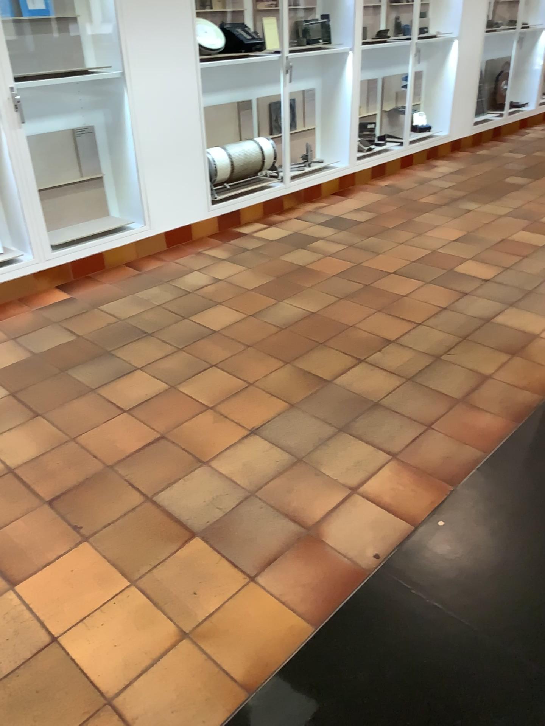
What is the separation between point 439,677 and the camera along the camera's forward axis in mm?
1494

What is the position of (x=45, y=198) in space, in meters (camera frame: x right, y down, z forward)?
(-1.49, -1.03, 3.97)

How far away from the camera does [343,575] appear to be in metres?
1.78

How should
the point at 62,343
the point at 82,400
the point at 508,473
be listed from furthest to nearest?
the point at 62,343 → the point at 82,400 → the point at 508,473

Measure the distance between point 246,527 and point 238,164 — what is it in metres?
3.46

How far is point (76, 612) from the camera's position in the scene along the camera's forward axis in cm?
168

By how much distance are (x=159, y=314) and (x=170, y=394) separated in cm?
83

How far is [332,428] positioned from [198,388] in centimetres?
65

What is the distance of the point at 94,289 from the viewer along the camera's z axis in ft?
12.2

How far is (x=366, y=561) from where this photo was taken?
183cm

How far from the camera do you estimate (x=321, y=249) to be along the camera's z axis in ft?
13.9

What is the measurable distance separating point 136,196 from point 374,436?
2550 mm

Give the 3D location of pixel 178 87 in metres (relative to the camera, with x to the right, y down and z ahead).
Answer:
(-0.62, -1.79, 4.04)

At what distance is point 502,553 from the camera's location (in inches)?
72.4

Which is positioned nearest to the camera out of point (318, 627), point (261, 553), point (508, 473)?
point (318, 627)

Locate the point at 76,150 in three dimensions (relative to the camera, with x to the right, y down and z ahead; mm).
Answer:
(-1309, -1379, 4059)

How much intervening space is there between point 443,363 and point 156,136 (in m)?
2.45

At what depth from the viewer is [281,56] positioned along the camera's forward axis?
464 centimetres

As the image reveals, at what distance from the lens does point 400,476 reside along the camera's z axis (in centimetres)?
216

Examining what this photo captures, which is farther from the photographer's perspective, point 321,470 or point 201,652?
point 321,470

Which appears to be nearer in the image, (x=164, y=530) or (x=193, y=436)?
(x=164, y=530)

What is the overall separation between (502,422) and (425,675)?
1194 mm
